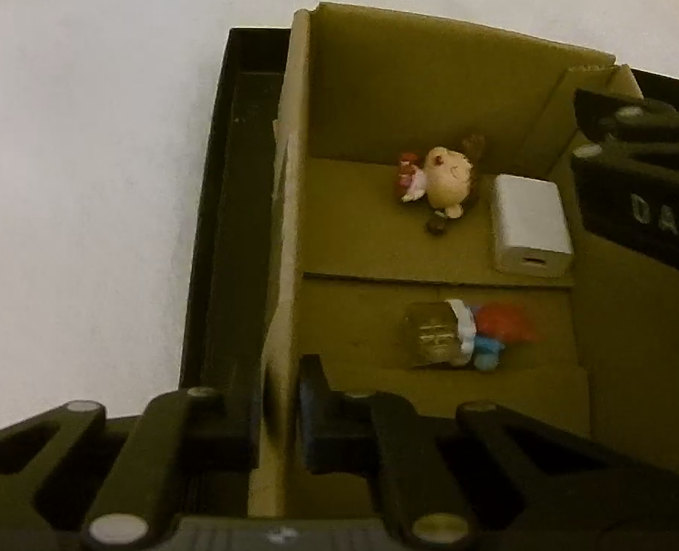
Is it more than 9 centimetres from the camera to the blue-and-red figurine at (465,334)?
Yes
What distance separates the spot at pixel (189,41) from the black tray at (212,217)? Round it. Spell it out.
Fifteen centimetres
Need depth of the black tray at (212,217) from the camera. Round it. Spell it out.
Twenty-four centimetres
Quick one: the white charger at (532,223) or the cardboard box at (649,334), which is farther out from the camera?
The white charger
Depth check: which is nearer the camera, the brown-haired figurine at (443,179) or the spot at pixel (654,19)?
The brown-haired figurine at (443,179)
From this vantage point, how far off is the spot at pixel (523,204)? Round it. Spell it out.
Twenty-four centimetres
